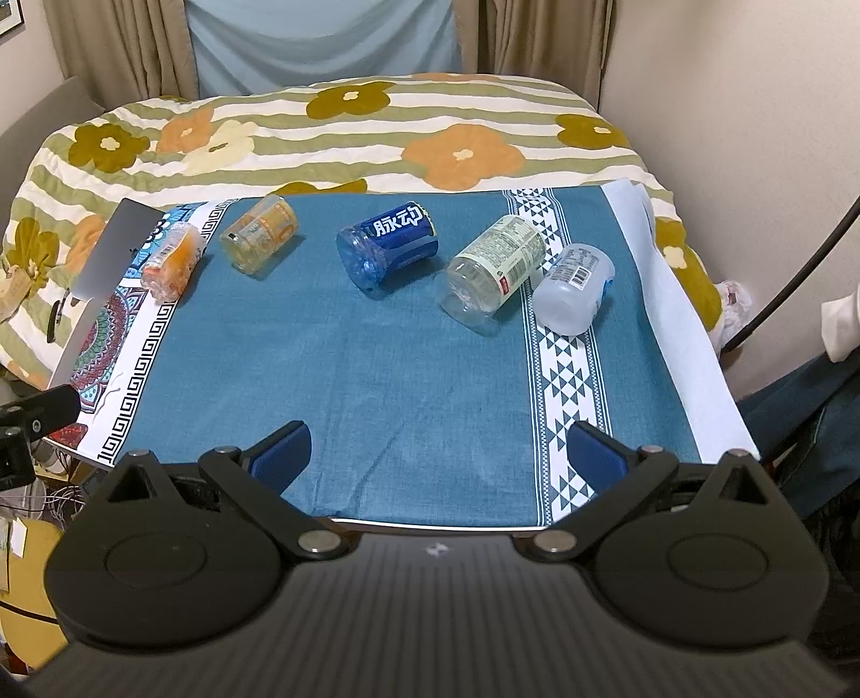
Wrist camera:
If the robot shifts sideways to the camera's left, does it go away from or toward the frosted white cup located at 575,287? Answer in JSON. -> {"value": "away from"}
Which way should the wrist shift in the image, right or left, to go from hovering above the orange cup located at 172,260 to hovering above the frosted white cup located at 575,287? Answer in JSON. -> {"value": "right"}
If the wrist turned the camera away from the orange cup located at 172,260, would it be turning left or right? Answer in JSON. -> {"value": "right"}
